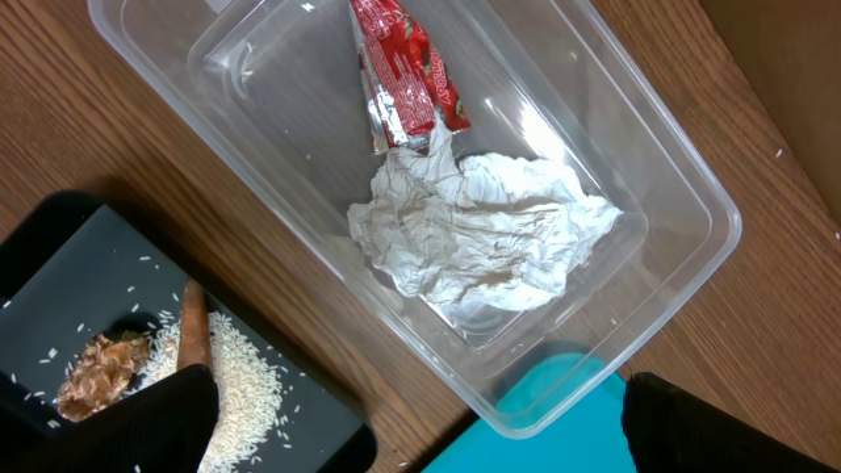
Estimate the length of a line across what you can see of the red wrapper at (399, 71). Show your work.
Real span ≈ 5.4 cm
Edges: (362, 78), (442, 64)
Span in the image = √((442 - 362)² + (78 - 64)²) = 81 px
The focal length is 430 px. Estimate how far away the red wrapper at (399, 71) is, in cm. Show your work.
Depth = focal length · real span / span in the image = 430 · 5.4 / 81 = 28.7 cm
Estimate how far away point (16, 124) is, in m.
0.280
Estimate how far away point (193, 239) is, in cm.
30.3
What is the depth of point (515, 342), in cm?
33.7
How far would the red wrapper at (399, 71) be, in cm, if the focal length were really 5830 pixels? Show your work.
Depth = focal length · real span / span in the image = 5830 · 5.4 / 81 = 388.7 cm
